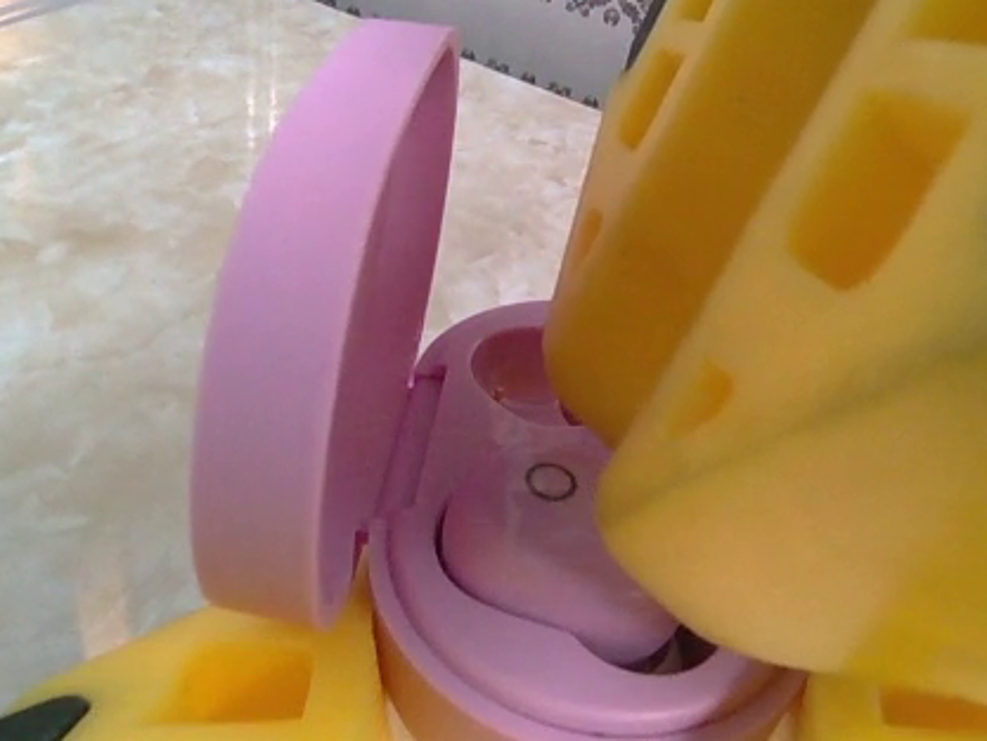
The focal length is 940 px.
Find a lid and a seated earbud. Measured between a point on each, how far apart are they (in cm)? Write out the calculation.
Lid: at (313, 330), depth ~ 5.7 cm
Seated earbud: at (519, 543), depth ~ 7.3 cm
Difference across the image ~ 2.1 cm
Depth difference = 7.3 - 5.7 = 1.6 cm
Distance = sqrt(difference across the image**2 + depth difference**2) = sqrt(2.1**2 + 1.6**2) = 2.6 cm
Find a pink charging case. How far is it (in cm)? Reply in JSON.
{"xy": [472, 458], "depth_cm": 8.5}
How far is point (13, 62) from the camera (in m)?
0.59
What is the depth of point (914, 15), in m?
0.05
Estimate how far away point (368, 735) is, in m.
0.06
